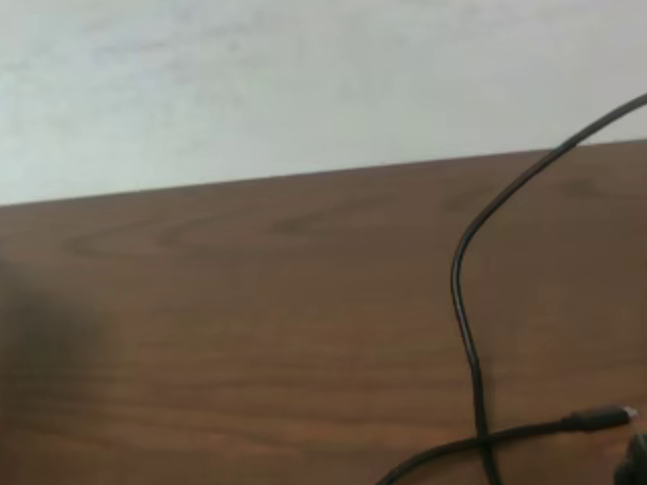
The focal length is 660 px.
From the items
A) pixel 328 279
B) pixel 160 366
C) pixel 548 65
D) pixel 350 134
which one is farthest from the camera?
pixel 350 134

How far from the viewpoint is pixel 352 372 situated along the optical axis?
1.198ft

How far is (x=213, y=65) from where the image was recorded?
58.4 cm

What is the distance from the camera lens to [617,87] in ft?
1.827

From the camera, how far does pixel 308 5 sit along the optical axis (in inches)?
21.73

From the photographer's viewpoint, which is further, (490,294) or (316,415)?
(490,294)

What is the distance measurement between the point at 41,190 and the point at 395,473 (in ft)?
1.696

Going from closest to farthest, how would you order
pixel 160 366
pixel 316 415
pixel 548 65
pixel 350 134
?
pixel 316 415
pixel 160 366
pixel 548 65
pixel 350 134

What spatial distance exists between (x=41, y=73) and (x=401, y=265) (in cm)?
39.3

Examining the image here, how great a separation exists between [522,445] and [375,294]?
0.150 meters

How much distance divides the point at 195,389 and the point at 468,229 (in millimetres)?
230

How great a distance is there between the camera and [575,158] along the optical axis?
56.4 cm

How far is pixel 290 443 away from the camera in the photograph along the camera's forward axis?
0.324m

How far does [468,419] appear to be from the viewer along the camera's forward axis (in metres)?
0.325

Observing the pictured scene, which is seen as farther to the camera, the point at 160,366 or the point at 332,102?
the point at 332,102

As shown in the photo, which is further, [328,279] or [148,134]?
[148,134]

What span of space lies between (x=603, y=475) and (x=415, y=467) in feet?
0.259

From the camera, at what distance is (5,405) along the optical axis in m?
0.376

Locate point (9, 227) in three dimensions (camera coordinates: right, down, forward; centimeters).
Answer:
(-30.1, -1.5, 60.5)

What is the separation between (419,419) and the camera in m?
0.329

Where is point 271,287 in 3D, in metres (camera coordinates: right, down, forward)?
(-0.036, 0.032, 0.452)

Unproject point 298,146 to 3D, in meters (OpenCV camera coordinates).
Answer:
(-0.024, -0.088, 0.612)

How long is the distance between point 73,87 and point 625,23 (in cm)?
47.3
